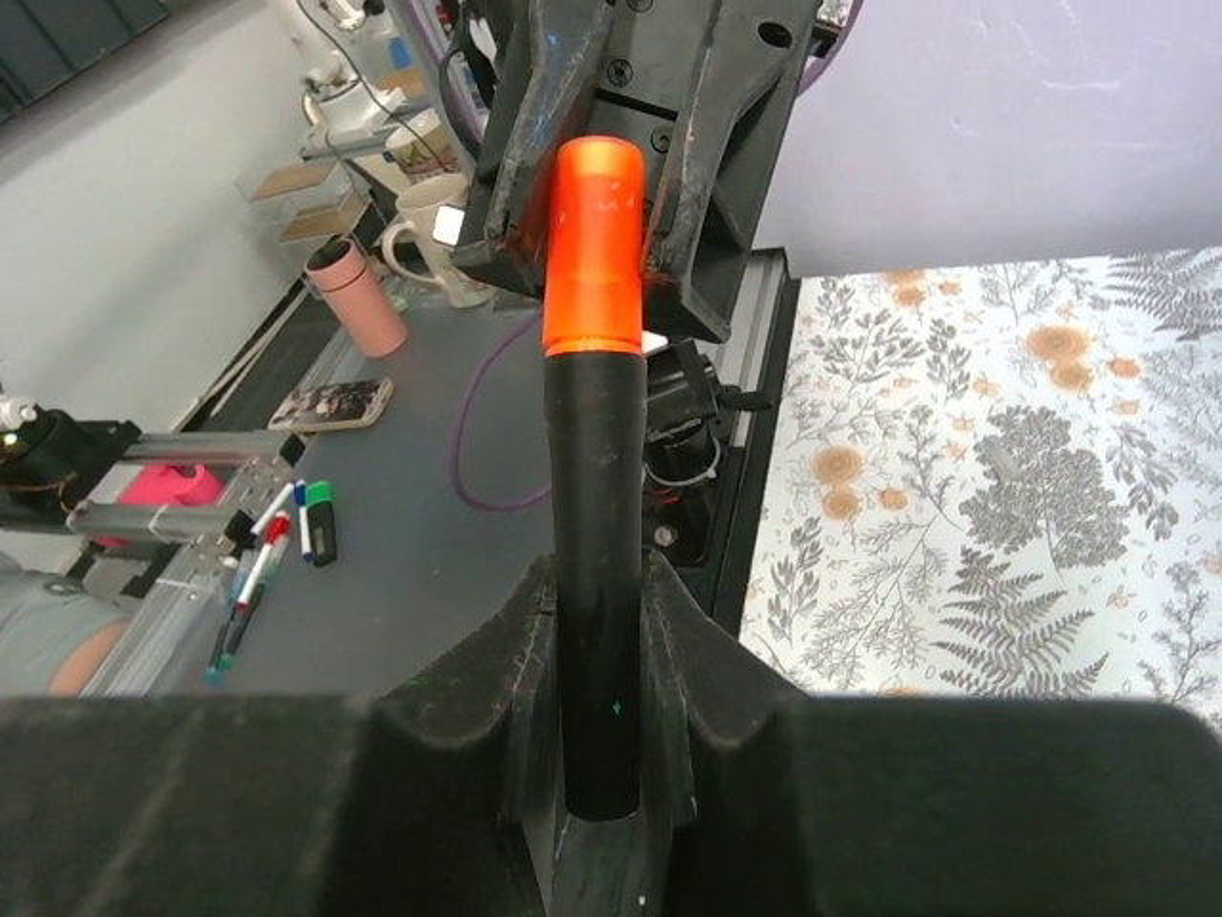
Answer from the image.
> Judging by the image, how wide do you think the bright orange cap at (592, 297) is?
Approx. 1.4 centimetres
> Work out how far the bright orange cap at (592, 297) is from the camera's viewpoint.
Approx. 11.0 centimetres
